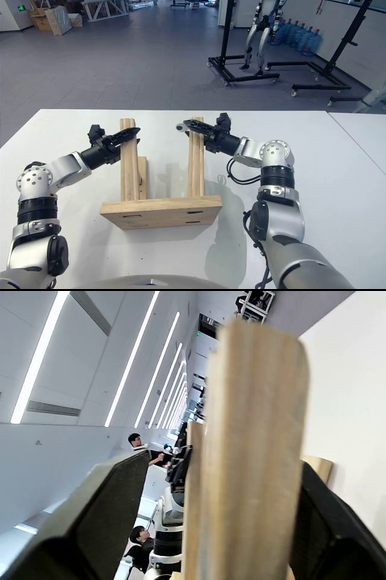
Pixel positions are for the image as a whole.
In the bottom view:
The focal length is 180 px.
depth at the leg at (253,471): 5.6 centimeters
depth reading for pixel (349,363): 27.7 centimeters
pixel (102,476) distance from viewpoint: 6.4 centimeters
